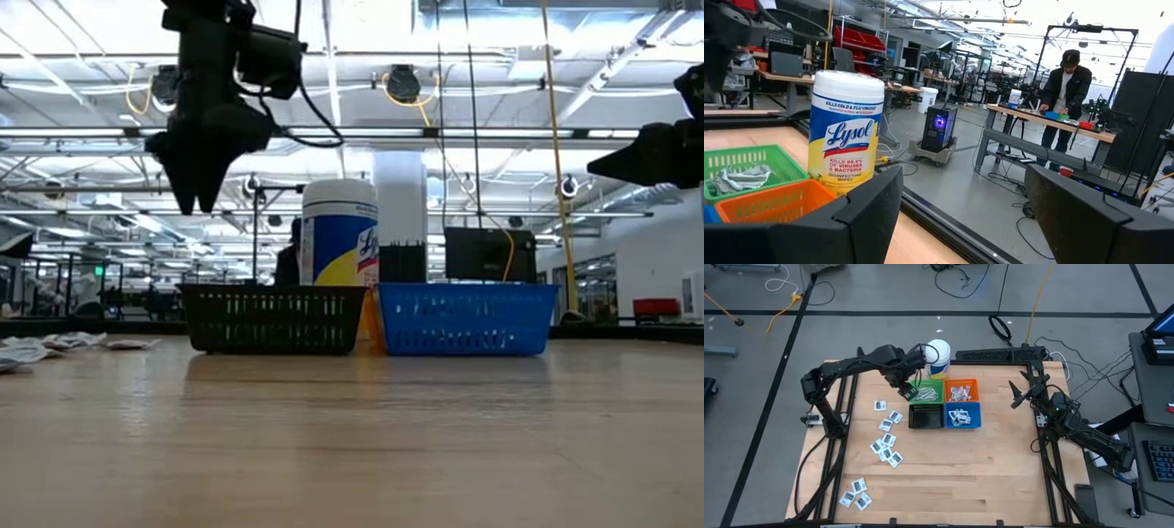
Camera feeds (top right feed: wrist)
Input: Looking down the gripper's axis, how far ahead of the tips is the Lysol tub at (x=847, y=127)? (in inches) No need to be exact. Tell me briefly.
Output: Estimated 9 inches.
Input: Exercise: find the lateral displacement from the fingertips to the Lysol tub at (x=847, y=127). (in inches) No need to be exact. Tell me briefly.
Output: About 6 inches to the left, I think.
